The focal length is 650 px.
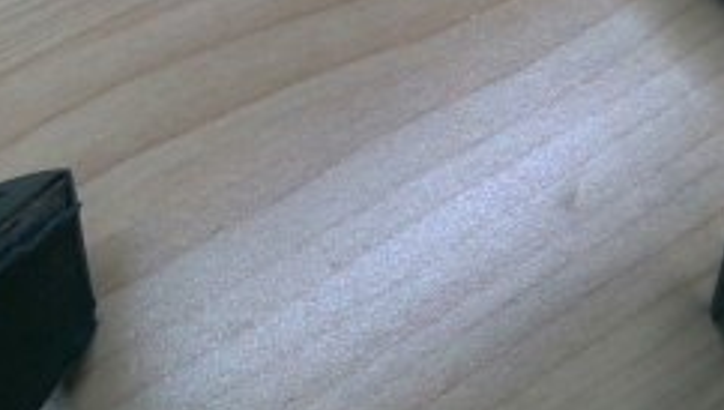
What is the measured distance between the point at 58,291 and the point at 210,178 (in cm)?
3.4

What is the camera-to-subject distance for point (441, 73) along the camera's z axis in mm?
115

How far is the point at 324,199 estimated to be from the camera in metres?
0.106

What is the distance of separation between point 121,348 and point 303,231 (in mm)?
32

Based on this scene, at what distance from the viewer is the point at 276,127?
0.111 metres

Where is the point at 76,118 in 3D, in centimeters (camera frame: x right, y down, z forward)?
(-4.9, -1.5, 11.0)

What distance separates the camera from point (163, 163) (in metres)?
0.108

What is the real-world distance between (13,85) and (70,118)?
1.3cm

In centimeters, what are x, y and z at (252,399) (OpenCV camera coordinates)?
(-1.6, 2.8, 9.4)

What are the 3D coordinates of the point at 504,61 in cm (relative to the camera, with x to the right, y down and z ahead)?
(2.6, -2.6, 11.7)

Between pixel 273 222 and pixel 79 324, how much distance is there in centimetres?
3.2

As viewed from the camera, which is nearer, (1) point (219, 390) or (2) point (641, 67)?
(1) point (219, 390)

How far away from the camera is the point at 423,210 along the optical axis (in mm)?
105

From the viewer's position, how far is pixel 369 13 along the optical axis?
120 mm

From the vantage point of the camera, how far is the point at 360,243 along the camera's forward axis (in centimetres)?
10.3

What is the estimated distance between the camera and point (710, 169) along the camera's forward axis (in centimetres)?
10.9

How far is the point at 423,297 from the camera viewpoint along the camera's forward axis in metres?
0.100

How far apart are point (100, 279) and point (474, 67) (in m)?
0.072

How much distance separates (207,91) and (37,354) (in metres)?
0.055
